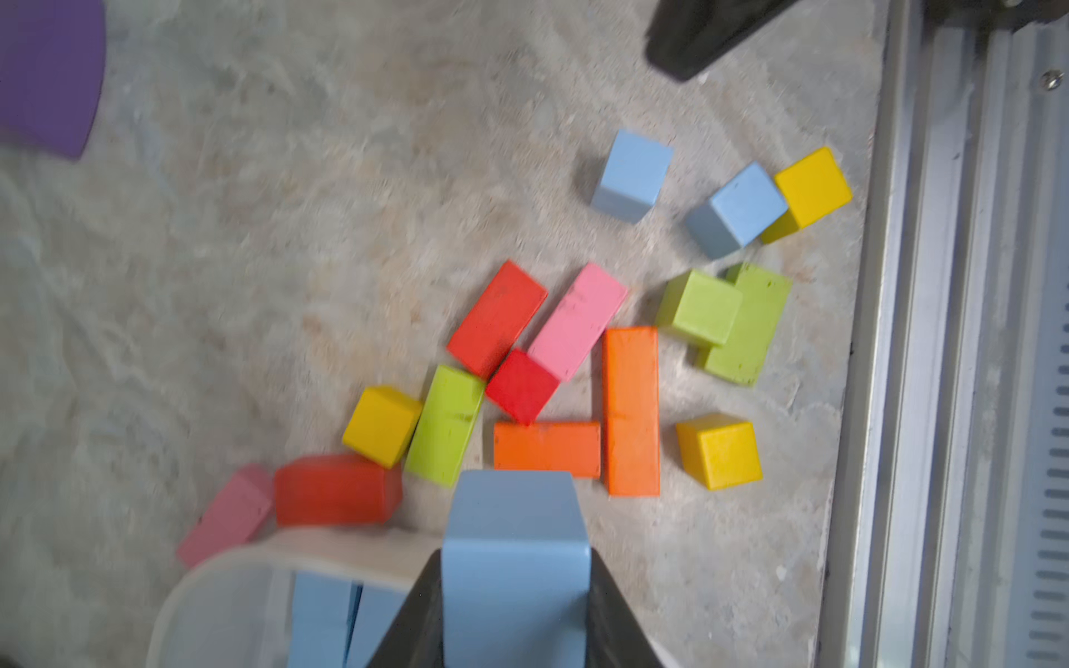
**Question:** Quick one: tapping the yellow cube at x=814, y=186 to move it nearer the orange block at x=543, y=446. right or left side, as seen in the image?
**Answer:** Right.

**Question:** If things can only be pushed rightward in the camera's view, which of the green block at x=451, y=407 or the yellow cube at x=814, y=186 should be pushed to widen the gap between them?
**Answer:** The yellow cube.

**Question:** Sweeping your gaze down the frame from its upper edge, which would you notice first, the yellow cube at x=814, y=186 or the green block at x=451, y=407?
**Answer:** The yellow cube.

